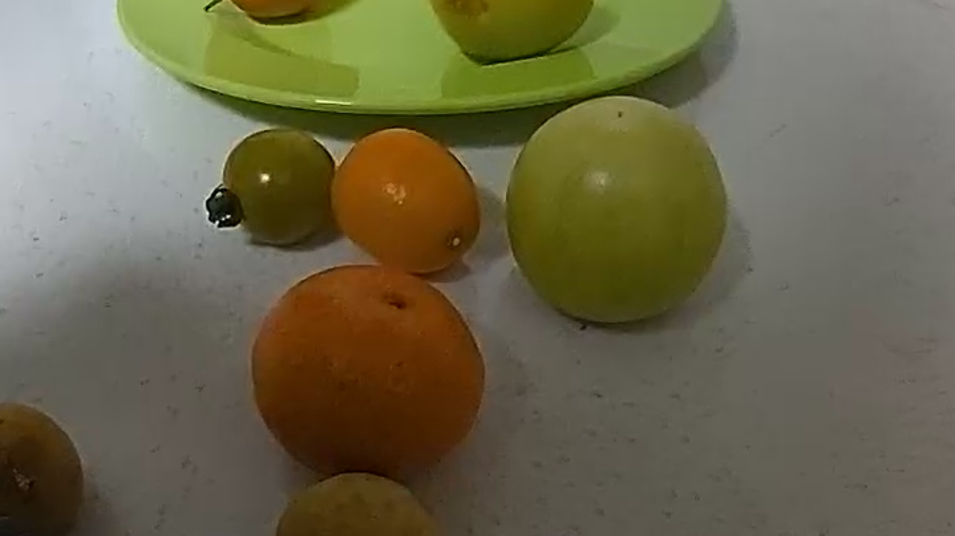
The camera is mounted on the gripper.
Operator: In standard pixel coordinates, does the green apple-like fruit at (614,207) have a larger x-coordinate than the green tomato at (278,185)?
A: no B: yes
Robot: B
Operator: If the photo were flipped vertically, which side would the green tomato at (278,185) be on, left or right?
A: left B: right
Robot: A
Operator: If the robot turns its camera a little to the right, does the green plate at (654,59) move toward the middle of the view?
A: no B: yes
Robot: B
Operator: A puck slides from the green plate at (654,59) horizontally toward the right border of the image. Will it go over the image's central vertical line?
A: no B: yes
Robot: A
